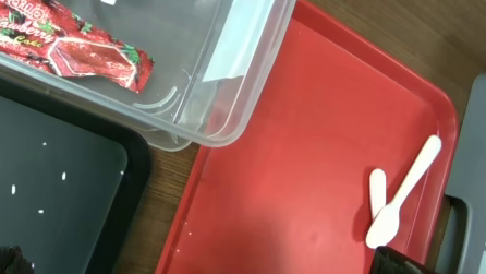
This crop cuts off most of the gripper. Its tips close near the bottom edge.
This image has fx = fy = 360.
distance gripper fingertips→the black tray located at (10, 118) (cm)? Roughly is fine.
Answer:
about 21 centimetres
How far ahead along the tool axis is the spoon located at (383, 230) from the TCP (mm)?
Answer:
about 216 millimetres
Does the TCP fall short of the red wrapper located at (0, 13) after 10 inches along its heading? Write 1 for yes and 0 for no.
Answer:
0
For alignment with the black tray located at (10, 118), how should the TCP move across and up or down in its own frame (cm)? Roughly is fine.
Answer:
13 centimetres to the left and 2 centimetres down
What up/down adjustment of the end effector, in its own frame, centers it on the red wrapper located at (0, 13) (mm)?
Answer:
45 millimetres up
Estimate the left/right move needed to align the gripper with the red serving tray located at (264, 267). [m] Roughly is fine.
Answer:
0.06 metres to the right
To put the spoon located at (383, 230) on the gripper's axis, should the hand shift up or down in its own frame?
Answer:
down
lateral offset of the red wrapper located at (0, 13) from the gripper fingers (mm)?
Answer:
134 millimetres to the left
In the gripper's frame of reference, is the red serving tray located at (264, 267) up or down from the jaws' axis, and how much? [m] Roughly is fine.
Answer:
0.18 metres down
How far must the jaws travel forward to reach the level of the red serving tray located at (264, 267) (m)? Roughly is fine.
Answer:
about 0.17 metres
